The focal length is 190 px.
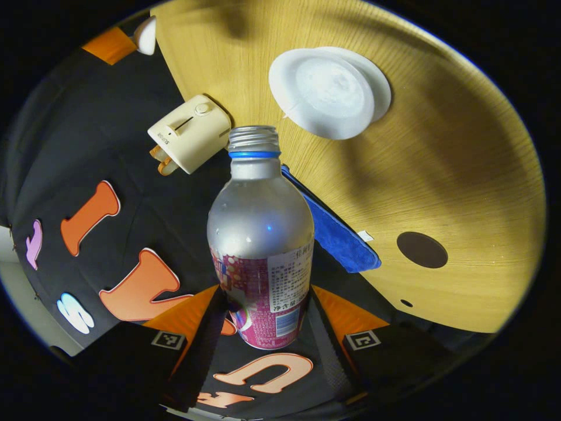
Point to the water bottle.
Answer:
(260, 234)

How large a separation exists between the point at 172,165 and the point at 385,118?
1.512 ft

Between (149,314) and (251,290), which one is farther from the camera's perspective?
(149,314)

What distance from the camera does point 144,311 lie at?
0.35 metres

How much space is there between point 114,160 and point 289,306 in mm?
738

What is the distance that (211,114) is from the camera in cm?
33.1

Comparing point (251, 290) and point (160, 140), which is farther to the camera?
point (160, 140)

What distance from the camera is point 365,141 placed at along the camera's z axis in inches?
7.32

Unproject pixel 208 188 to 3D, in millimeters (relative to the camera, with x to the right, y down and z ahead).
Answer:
(-204, -72, 500)

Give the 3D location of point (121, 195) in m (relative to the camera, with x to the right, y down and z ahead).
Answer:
(-0.503, -0.058, 0.437)

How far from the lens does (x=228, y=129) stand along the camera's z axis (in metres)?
0.39

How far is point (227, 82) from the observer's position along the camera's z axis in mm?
256

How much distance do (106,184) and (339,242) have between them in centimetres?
76.6

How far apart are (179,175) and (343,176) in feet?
1.53

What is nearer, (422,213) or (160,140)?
(422,213)

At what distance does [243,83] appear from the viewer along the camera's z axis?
9.17 inches

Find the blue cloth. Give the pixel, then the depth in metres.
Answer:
(341, 240), 0.416 metres

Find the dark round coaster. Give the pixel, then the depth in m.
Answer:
(422, 249), 0.238 m

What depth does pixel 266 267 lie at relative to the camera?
0.08 metres

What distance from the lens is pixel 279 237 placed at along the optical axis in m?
0.08
